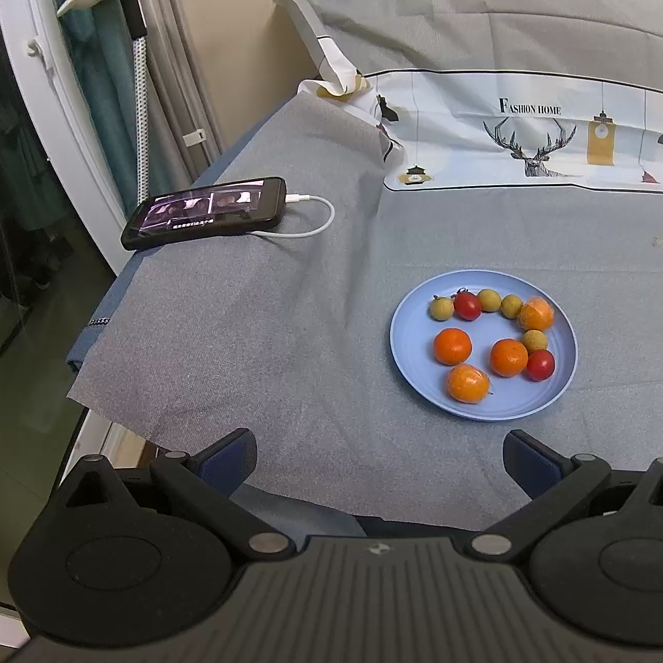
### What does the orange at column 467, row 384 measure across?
I'd estimate 41 millimeters.

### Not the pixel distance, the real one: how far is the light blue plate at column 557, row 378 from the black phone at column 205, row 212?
Just about 376 millimeters.

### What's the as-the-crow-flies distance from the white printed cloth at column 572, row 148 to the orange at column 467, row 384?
Straight line: 593 millimeters.

